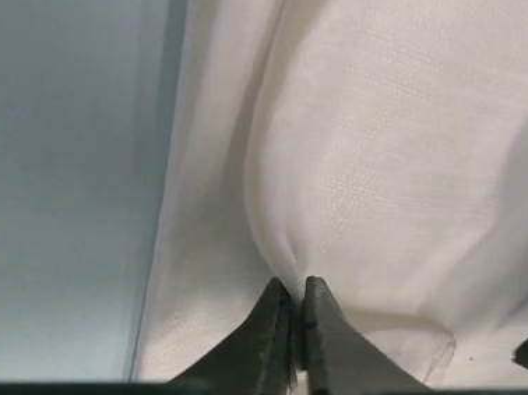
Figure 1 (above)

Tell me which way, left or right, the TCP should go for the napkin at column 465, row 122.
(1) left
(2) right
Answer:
2
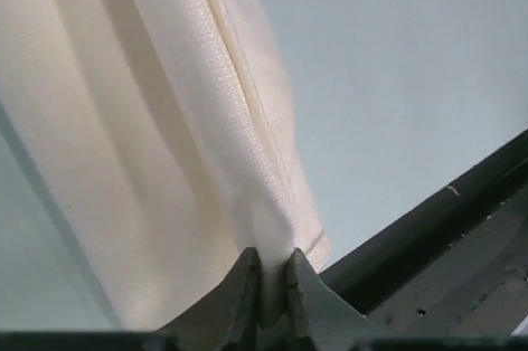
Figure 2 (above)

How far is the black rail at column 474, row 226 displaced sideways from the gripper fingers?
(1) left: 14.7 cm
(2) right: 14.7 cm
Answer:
2
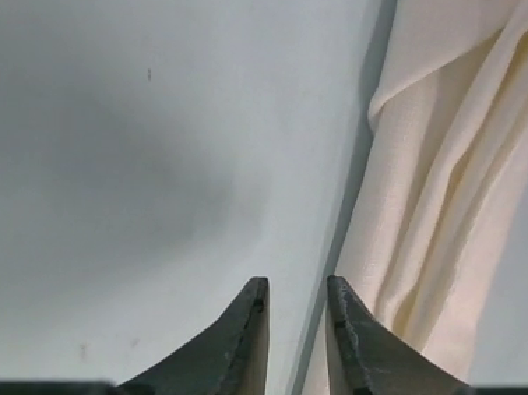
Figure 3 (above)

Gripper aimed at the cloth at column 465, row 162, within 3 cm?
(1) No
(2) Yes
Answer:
1
